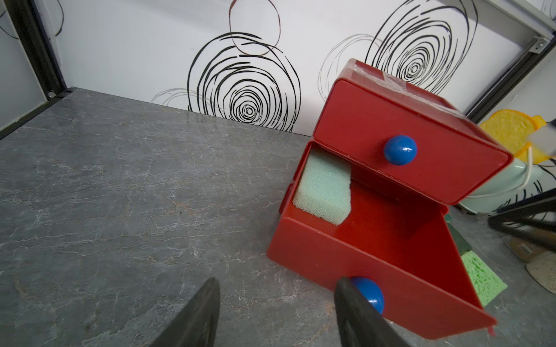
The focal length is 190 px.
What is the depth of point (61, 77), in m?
0.44
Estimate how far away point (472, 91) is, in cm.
65.7
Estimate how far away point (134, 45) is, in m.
0.43
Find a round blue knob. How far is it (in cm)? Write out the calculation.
Position in the image: (400, 147)
Endpoints: (400, 135), (400, 165)
Span in pixels = 165 - 135 = 30 px
Physical span ≈ 2.9 cm
Distance from the camera = focal length · physical span / span in pixels = 190 · 2.9 / 30 = 18.4 cm
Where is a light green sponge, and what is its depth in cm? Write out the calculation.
Position in the image: (323, 194)
Endpoints: (302, 175), (350, 197)
Span in pixels = √((350 - 302)² + (197 - 175)²) = 53 px
Physical span ≈ 7.0 cm
Distance from the camera = focal length · physical span / span in pixels = 190 · 7.0 / 53 = 25.1 cm
